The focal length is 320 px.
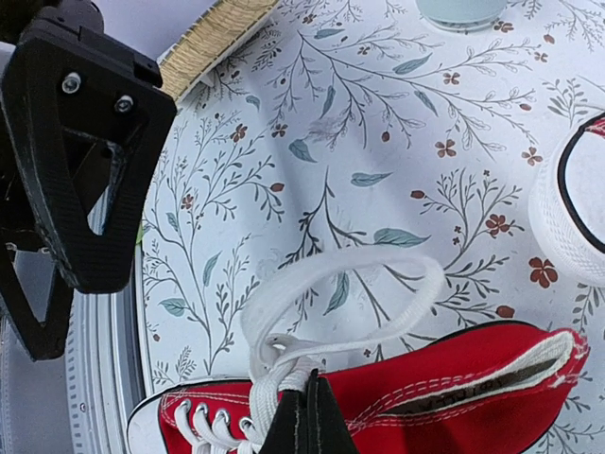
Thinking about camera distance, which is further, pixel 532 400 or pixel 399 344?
pixel 399 344

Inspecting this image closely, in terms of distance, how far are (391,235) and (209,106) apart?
0.250 metres

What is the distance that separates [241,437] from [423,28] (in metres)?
0.312

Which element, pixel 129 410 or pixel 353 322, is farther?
pixel 129 410

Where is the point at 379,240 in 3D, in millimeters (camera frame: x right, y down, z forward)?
(43, 9, 181)

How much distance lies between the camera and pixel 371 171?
20.0cm

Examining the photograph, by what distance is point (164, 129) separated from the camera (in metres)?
0.104

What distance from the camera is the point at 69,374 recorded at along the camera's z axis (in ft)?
0.907

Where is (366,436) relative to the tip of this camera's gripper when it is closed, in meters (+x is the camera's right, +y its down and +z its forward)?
(0.024, 0.035, 0.018)

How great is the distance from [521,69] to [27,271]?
30.22 inches

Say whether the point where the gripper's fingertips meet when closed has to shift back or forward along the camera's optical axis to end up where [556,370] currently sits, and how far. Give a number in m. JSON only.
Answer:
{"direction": "back", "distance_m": 0.030}

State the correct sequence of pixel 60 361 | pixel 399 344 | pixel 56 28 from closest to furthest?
1. pixel 56 28
2. pixel 399 344
3. pixel 60 361

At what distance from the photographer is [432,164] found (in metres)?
0.182

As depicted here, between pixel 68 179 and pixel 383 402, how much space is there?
0.366 feet

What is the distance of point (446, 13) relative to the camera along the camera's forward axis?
19.6 cm

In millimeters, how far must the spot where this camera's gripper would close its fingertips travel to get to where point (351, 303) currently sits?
85

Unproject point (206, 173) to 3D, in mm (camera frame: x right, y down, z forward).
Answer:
(-87, -46, 277)

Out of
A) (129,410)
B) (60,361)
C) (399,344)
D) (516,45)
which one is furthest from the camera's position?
(60,361)

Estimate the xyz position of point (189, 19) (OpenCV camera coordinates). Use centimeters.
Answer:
(-22.4, -40.3, 51.7)

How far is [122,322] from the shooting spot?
26.8 cm

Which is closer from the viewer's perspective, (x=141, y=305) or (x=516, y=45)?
(x=516, y=45)

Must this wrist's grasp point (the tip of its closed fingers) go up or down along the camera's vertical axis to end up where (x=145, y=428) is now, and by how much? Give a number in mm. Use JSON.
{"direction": "down", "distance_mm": 69}

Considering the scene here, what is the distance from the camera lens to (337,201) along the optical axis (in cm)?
20.3

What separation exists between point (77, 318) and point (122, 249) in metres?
0.325

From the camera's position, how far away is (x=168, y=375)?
0.700 feet

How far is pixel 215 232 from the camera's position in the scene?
24.4cm

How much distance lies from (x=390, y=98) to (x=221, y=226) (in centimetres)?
15.9
